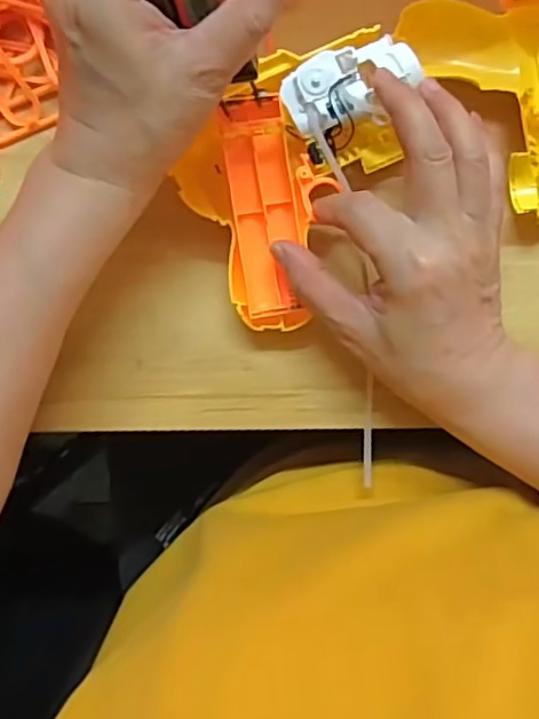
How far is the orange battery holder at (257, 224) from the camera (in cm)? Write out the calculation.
Edges: (251, 99), (280, 321)
True span ≈ 11.4 cm
Span in the image = √((280 - 251)² + (321 - 99)²) = 224 px
Focal length ≈ 680 px
Distance from the camera = focal length · true span / span in the image = 680 · 11.4 / 224 = 34.6 cm
